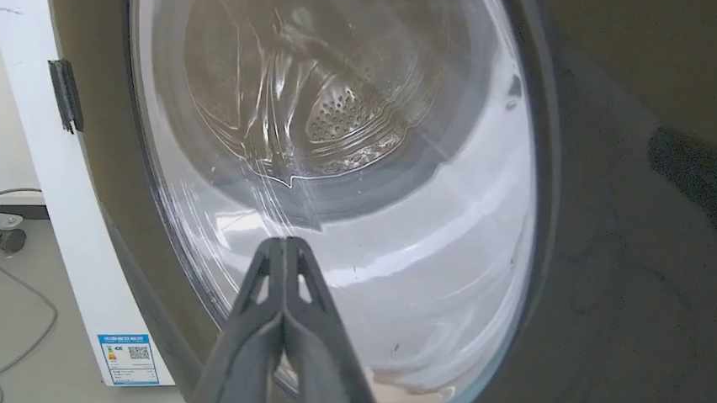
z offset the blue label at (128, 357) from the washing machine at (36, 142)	15.9 cm
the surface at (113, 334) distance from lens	50.1 cm
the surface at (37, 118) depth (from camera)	35.5 cm
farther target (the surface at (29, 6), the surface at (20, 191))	the surface at (20, 191)
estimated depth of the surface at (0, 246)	81.3 cm
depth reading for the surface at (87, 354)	62.5 cm
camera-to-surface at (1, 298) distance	70.4 cm
